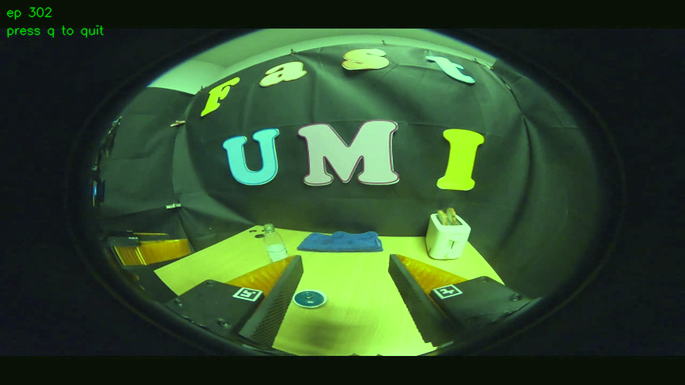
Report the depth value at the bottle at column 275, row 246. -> The camera is separated from the bottle at column 275, row 246 by 45.0 cm.
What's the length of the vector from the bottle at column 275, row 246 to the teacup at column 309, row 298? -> A straight line from the bottle at column 275, row 246 to the teacup at column 309, row 298 would be 19.5 cm long.
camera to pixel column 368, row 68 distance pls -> Looking through the camera, pixel column 368, row 68 is about 48.0 cm away.
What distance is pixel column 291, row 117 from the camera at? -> Pixel column 291, row 117 appears at a camera distance of 61.5 cm.
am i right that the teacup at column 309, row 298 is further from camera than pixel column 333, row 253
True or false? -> False
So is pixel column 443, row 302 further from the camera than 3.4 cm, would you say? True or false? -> True
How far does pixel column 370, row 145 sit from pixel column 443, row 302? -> From pixel column 443, row 302 to pixel column 370, row 145 it is 61.1 cm.
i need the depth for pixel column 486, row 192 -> The distance between the camera and pixel column 486, row 192 comes out to 54.5 cm.
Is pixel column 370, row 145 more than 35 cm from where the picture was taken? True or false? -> True
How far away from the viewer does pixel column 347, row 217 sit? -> As far as I can tell, pixel column 347, row 217 is 73.0 cm from the camera.
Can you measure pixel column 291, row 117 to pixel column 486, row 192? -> Pixel column 291, row 117 and pixel column 486, row 192 are 90.7 cm apart.
